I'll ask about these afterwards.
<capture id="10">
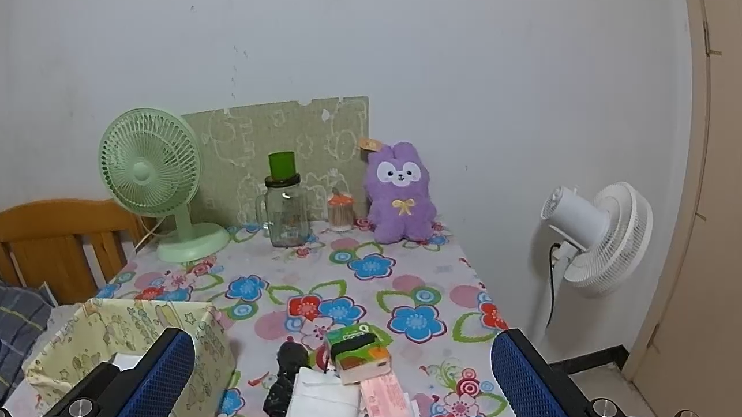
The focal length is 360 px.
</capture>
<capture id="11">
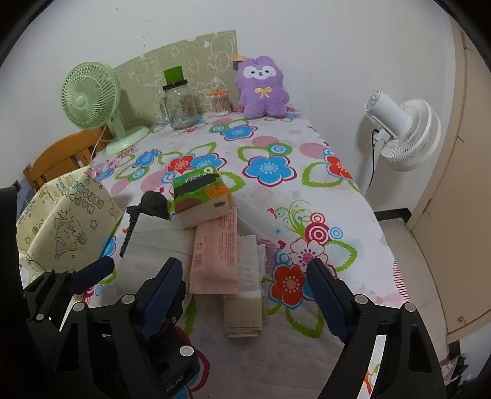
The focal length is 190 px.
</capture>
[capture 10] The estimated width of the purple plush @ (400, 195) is 130 mm.
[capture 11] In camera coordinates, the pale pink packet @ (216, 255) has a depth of 155 mm.
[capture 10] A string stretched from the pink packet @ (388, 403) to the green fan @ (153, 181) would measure 531 mm.
